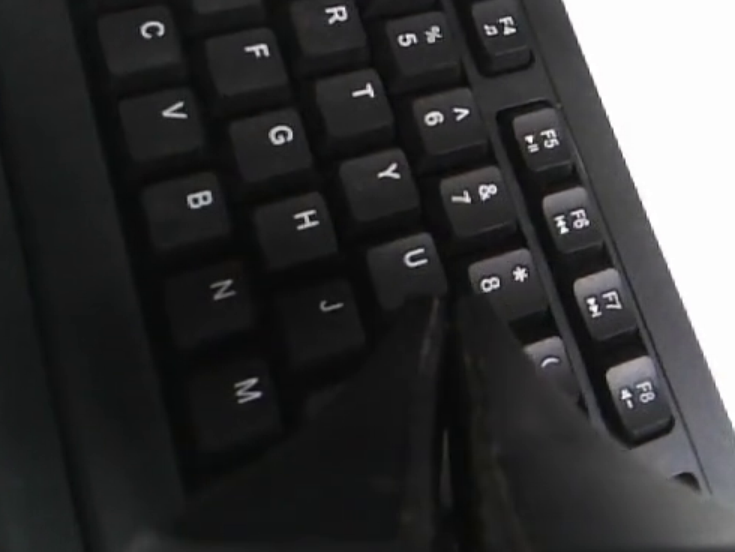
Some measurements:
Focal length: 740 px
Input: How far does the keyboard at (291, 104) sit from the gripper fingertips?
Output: approximately 71 millimetres
